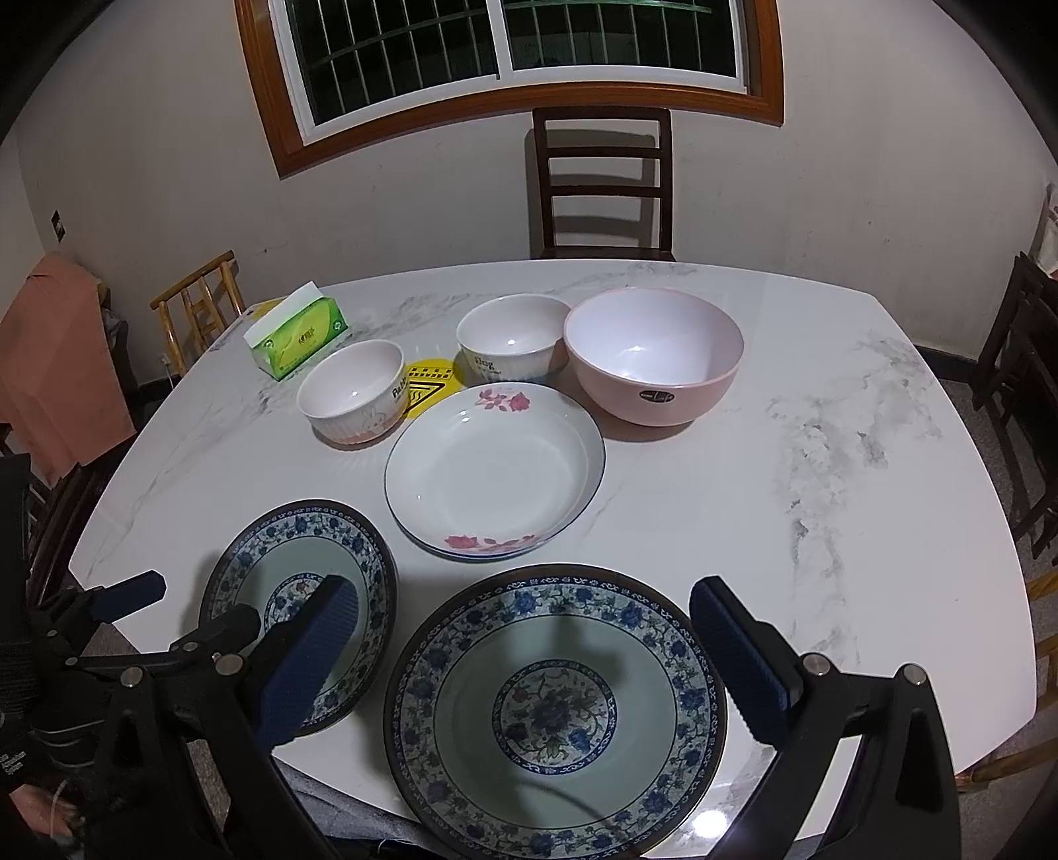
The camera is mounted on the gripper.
**Taking the camera as the origin, where is the yellow sticker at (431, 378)? Express it as x, y, z in m along x forward, y right, z up.**
(0.435, -0.100, 0.088)

